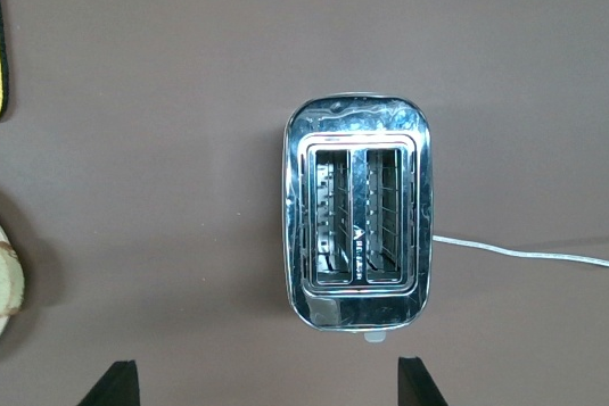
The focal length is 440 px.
where is the toaster relative to the camera? answer as x, y, z in m, using x right, y down, z forward.

0.060, -0.048, 0.446

